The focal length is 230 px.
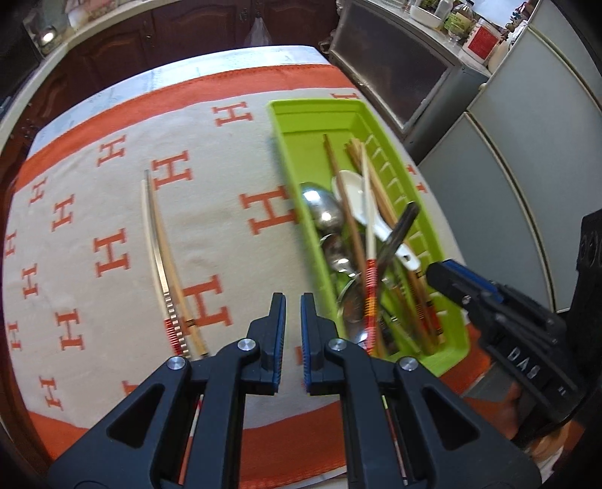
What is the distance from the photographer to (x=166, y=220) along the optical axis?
203mm

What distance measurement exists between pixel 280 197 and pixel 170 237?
11.4 cm

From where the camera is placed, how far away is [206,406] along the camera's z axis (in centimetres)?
4.9

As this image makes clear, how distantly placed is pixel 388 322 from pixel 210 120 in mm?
303

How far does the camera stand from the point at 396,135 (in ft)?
2.21

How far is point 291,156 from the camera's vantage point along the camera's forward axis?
245 millimetres

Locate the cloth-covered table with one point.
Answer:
(94, 211)

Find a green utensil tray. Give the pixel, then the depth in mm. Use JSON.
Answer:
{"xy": [313, 119], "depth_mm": 248}

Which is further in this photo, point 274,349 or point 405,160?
point 405,160

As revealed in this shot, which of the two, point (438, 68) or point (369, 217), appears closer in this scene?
point (369, 217)

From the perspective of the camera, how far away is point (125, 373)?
0.475 ft

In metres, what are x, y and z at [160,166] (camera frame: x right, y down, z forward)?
(-0.153, -0.079, 0.223)

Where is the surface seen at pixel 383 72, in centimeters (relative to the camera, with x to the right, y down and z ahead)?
(29.7, -54.8, 59.3)

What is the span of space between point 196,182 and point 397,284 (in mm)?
228

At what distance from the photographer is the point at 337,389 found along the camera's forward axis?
0.230 ft

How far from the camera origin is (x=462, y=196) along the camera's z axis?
1.654ft

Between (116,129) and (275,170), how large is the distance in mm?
257

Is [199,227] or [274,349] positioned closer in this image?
[274,349]

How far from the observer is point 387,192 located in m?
0.24
